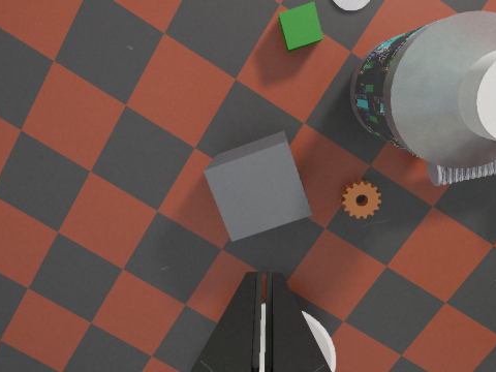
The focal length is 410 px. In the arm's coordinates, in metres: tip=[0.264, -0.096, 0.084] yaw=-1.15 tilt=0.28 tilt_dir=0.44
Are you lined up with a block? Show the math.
Block: at (257, 186)
Spot straight below the gripper: (267, 183)
Offset right in the picture ≈ -0.005 m
Offset up in the picture ≈ -0.002 m
Picture right, in the arm's axes = (cos(yaw), sin(yaw)) = (cos(-1.15), sin(-1.15)) = (0.408, -0.913)
Picture up, in the arm's axes = (-sin(yaw), cos(yaw)) = (0.913, 0.408)
Move = offset right * picture right + offset up * picture up = -0.005 * (0.408, -0.913) + (-0.002) * (0.913, 0.408) = (-0.004, 0.004) m
New position = tip + move = (0.264, -0.096) + (-0.004, 0.004) = (0.260, -0.092) m
Length of the move = sqrt((-0.004)^2 + 0.004^2) = 0.006 m
Lined up (within 0.02 m)? 0.006 < 0.02, so yes
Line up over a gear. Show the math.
Gear: at (363, 206)
Spot straight below the gripper: (267, 183)
Offset right in the picture ≈ 0.060 m
Offset up in the picture ≈ -0.023 m
Picture right, in the arm's axes = (cos(yaw), sin(yaw)) = (cos(-1.15), sin(-1.15)) = (0.408, -0.913)
Picture up, in the arm's axes = (-sin(yaw), cos(yaw)) = (0.913, 0.408)
Move = offset right * picture right + offset up * picture up = 0.060 * (0.408, -0.913) + (-0.023) * (0.913, 0.408) = (0.003, -0.064) m
New position = tip + move = (0.264, -0.096) + (0.003, -0.064) = (0.267, -0.160) m
Length of the move = sqrt(0.003^2 + (-0.064)^2) = 0.064 m
Lined up to begin with (within 0.02 m)? 0.064 >= 0.02, so no
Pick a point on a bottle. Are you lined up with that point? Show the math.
Bottle: at (464, 90)
Spot straight below the gripper: (267, 183)
Offset right in the picture ≈ 0.064 m
Offset up in the picture ≈ 0.049 m
Picture right, in the arm's axes = (cos(yaw), sin(yaw)) = (cos(-1.15), sin(-1.15)) = (0.408, -0.913)
Picture up, in the arm's axes = (-sin(yaw), cos(yaw)) = (0.913, 0.408)
Move = offset right * picture right + offset up * picture up = 0.064 * (0.408, -0.913) + 0.049 * (0.913, 0.408) = (0.071, -0.038) m
New position = tip + move = (0.264, -0.096) + (0.071, -0.038) = (0.335, -0.134) m
Length of the move = sqrt(0.071^2 + (-0.038)^2) = 0.081 m
Lined up (within 0.02 m)? 0.081 >= 0.02, so no
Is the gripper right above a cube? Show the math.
Cube: at (300, 27)
Spot straight below the gripper: (267, 183)
Offset right in the picture ≈ 0.015 m
Offset up in the picture ≈ 0.080 m
Picture right, in the arm's axes = (cos(yaw), sin(yaw)) = (cos(-1.15), sin(-1.15)) = (0.408, -0.913)
Picture up, in the arm's axes = (-sin(yaw), cos(yaw)) = (0.913, 0.408)
Move = offset right * picture right + offset up * picture up = 0.015 * (0.408, -0.913) + 0.080 * (0.913, 0.408) = (0.079, 0.019) m
New position = tip + move = (0.264, -0.096) + (0.079, 0.019) = (0.343, -0.077) m
Length of the move = sqrt(0.079^2 + 0.019^2) = 0.081 m
Lined up (within 0.02 m)? 0.081 >= 0.02, so no
